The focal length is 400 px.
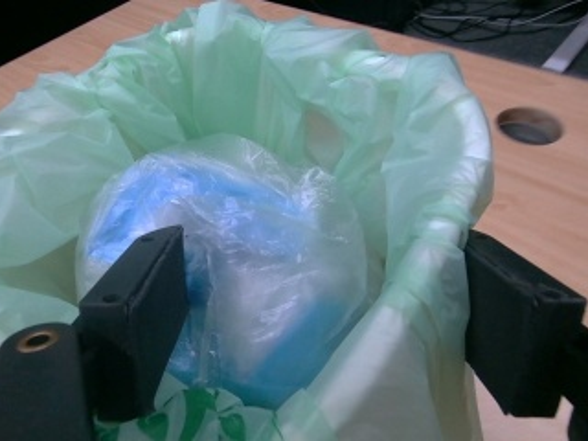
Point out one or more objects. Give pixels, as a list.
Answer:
- liner (21, 184)

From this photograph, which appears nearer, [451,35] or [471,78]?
[471,78]

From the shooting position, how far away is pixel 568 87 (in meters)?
0.362

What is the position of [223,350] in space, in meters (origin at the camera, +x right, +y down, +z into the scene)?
(-0.017, 0.032, 0.097)

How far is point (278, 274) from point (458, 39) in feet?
5.997

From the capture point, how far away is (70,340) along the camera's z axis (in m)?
0.058

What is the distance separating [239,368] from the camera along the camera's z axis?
3.78 inches

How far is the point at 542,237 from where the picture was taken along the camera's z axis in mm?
266

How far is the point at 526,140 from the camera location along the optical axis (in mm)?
325

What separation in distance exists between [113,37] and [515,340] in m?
0.562

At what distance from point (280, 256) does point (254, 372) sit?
0.030 m

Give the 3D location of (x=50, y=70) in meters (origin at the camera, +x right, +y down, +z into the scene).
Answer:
(-0.288, -0.177, 0.453)

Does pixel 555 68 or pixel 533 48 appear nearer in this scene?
pixel 555 68

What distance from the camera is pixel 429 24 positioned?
1718mm

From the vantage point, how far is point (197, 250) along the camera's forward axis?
0.104 metres

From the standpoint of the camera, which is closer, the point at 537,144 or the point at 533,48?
the point at 537,144

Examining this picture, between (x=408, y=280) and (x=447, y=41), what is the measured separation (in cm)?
181.9

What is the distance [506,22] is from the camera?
1691mm
